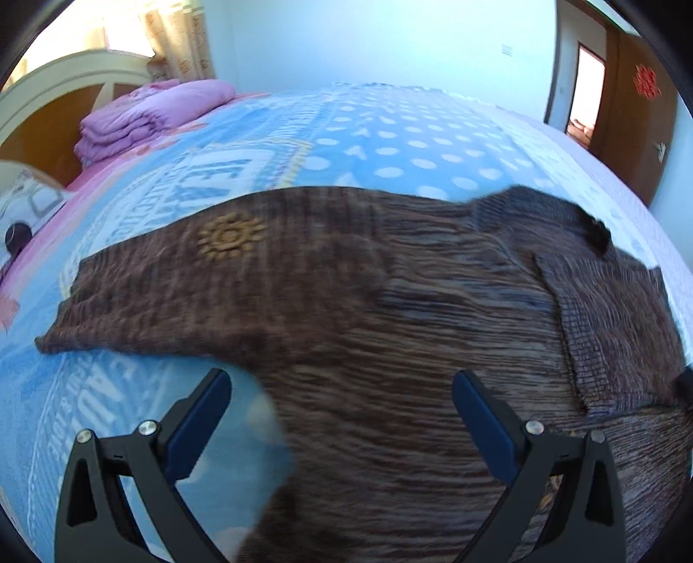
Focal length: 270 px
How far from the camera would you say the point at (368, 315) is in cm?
14.5cm
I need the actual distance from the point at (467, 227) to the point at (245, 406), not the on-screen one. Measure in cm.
20.2cm
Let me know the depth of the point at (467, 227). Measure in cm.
19.3cm
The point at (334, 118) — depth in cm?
41.3cm
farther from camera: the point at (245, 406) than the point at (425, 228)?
no
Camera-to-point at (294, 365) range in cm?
12.1cm
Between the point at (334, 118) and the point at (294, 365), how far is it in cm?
46.5cm
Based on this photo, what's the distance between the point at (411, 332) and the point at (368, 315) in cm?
2.6cm
